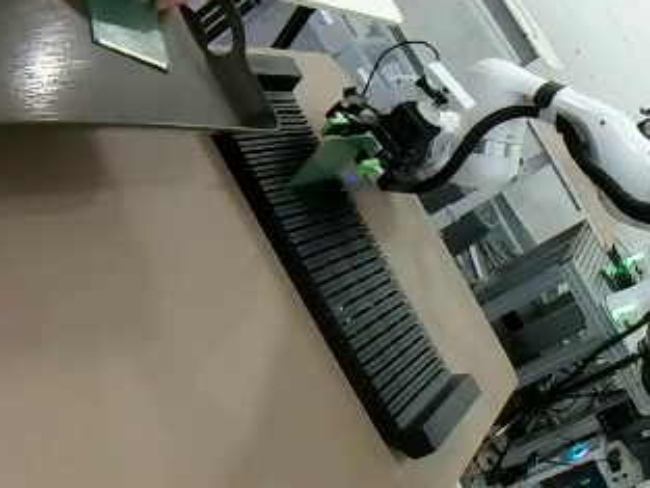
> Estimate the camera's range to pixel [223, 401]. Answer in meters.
Maybe 0.607 m.
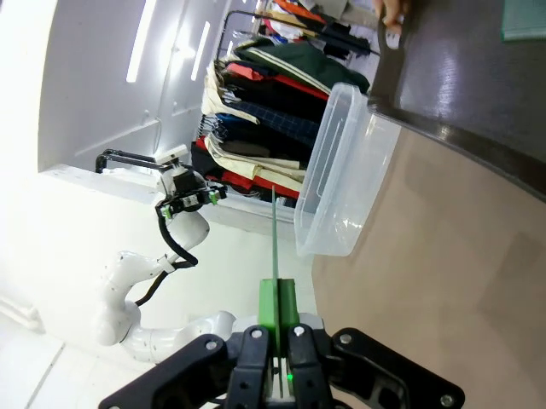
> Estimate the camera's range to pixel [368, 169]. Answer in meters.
Maybe 0.508 m.
